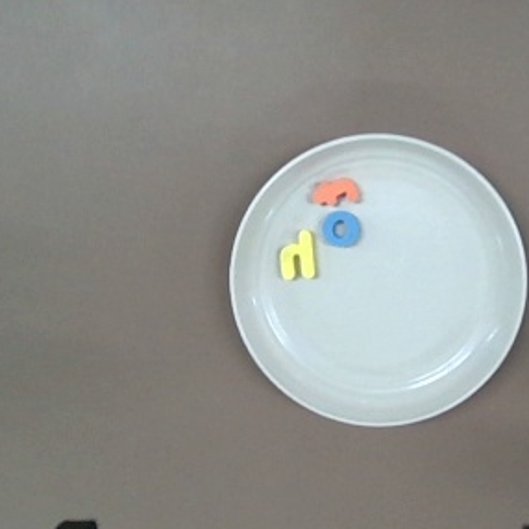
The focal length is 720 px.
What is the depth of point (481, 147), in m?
0.483
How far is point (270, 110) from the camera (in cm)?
49.0
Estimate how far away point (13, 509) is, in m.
0.557
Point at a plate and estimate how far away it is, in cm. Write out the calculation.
Location: (378, 282)
Edges: (230, 280), (526, 280)
Size in pixels = 526 - 230 = 296 px
Actual size ≈ 19.8 cm
Depth = focal length * actual size / size in pixels = 720 * 19.8 / 296 = 48.2 cm
